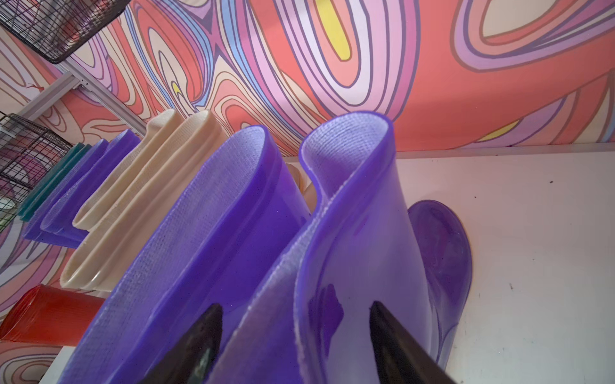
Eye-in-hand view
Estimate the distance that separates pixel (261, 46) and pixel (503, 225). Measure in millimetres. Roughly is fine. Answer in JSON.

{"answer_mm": 443}

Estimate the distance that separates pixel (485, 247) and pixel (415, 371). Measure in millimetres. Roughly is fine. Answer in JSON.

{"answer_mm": 293}

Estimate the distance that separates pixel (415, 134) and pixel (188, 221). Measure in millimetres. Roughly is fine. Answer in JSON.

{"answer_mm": 404}

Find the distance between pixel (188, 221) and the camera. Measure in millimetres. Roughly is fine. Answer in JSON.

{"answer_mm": 123}

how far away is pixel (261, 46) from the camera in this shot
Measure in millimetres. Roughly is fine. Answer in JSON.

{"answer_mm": 381}

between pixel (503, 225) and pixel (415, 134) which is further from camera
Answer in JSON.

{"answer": "pixel (415, 134)"}

